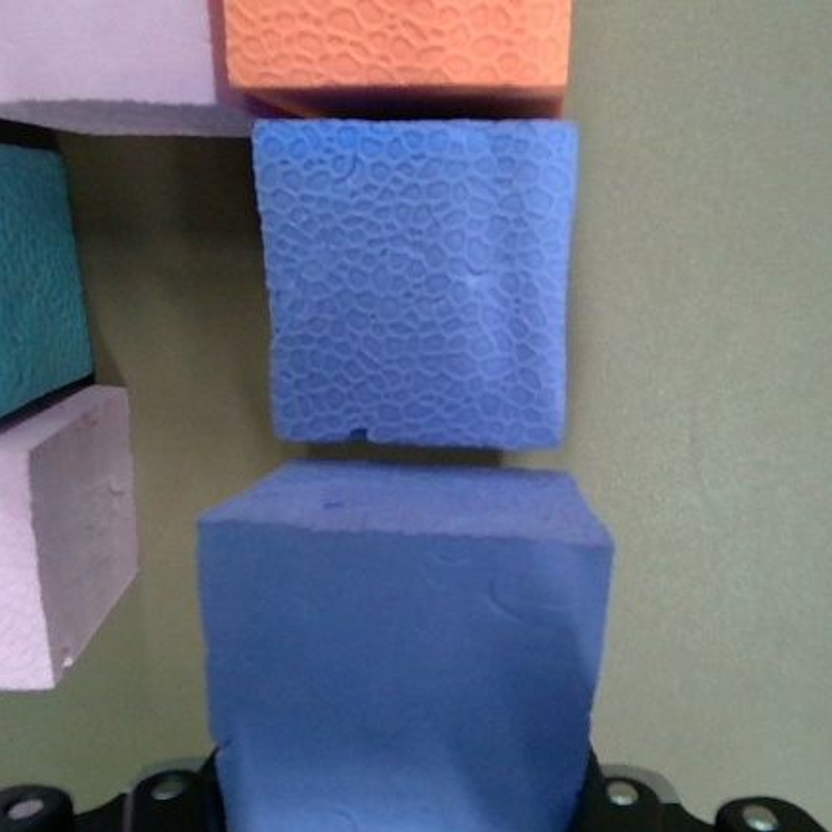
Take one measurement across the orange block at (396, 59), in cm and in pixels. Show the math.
True span ≈ 5.9 cm
Edge pixels: (222, 59), (569, 59)
Span in pixels = 569 - 222 = 347 px
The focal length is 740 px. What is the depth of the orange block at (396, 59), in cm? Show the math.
Depth = focal length × true span / span in pixels = 740 × 5.9 / 347 = 12.6 cm
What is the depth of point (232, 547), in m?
0.10
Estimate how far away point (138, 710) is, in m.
0.25
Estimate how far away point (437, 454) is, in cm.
19.0
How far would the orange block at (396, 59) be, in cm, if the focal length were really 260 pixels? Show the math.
Depth = focal length × true span / span in pixels = 260 × 5.9 / 347 = 4.4 cm
